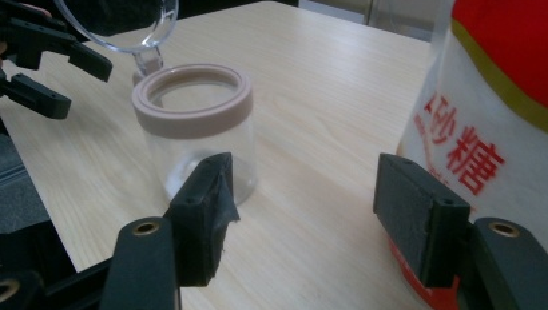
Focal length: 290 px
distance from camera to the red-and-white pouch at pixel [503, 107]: 102 millimeters.
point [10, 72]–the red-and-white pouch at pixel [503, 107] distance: 568 millimeters.
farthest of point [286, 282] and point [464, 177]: Point [286, 282].
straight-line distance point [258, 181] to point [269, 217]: 40 millimeters.
